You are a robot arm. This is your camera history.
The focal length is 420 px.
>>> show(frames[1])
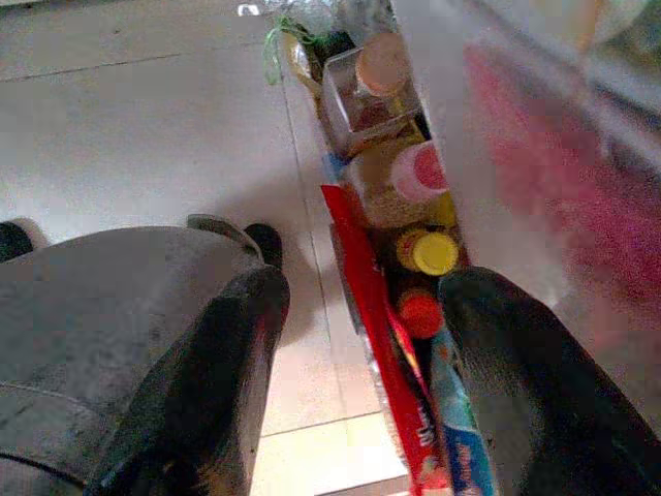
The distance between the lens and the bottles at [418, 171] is 26.6 centimeters.
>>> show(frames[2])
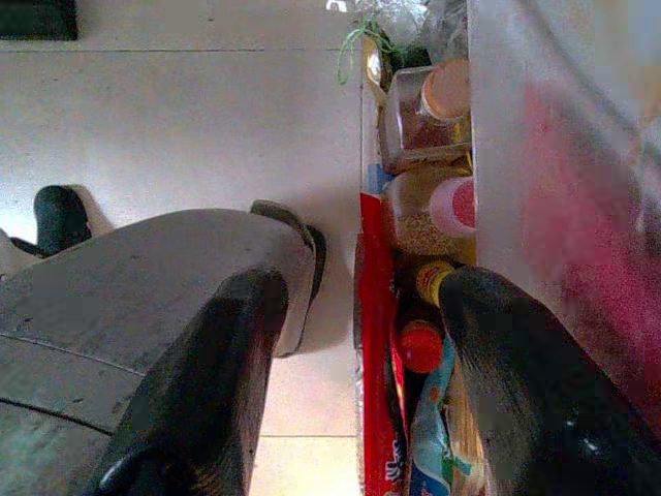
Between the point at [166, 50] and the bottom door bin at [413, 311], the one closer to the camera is the bottom door bin at [413, 311].
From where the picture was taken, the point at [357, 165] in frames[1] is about 35.6 centimeters away.
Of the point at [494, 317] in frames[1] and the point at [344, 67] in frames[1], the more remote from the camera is the point at [344, 67] in frames[1].
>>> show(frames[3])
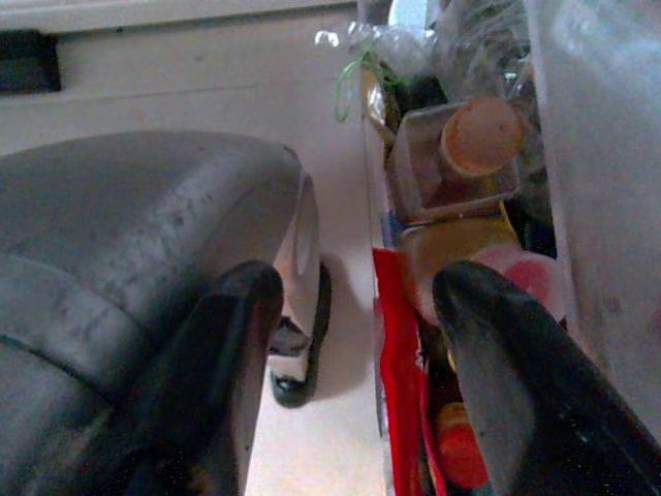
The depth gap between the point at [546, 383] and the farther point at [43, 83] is 51.6 centimeters.
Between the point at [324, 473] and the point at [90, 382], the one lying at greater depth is the point at [324, 473].
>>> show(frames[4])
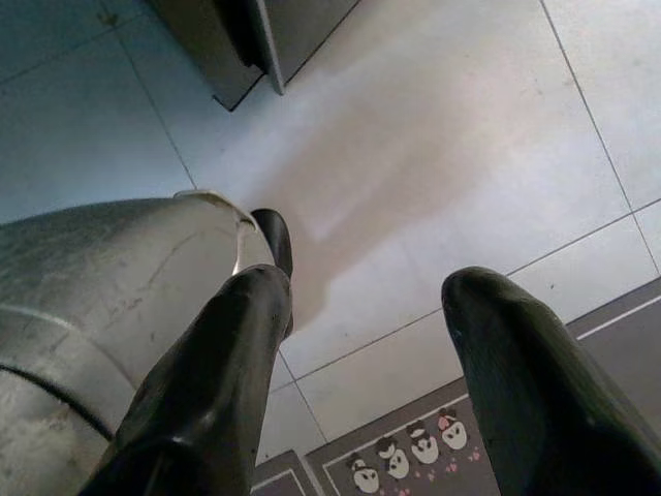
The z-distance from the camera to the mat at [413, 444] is 62.1 centimeters.
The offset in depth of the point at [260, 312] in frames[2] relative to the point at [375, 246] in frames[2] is -31.5 centimeters.
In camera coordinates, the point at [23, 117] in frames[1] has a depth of 57.7 centimeters.
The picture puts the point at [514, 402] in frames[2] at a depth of 6.7 centimeters.
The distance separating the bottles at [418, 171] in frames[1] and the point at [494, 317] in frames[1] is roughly 20.0 centimeters.
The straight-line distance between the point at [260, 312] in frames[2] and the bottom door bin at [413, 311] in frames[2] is 32.3 centimeters.
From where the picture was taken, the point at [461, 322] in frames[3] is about 8.8 centimeters away.
